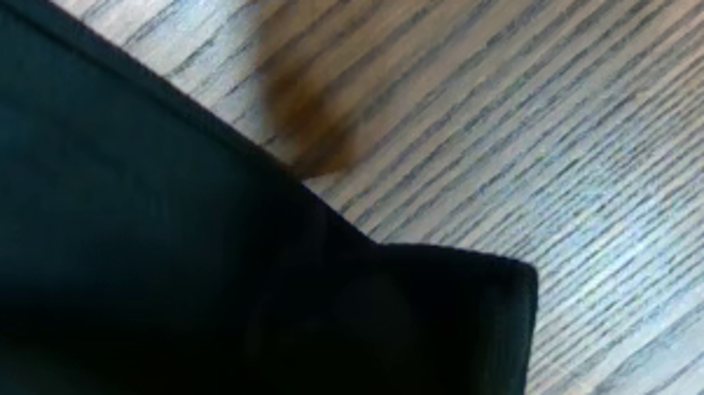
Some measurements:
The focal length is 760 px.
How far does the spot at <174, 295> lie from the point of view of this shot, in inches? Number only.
7.2
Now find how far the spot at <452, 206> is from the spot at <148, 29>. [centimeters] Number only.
7.4
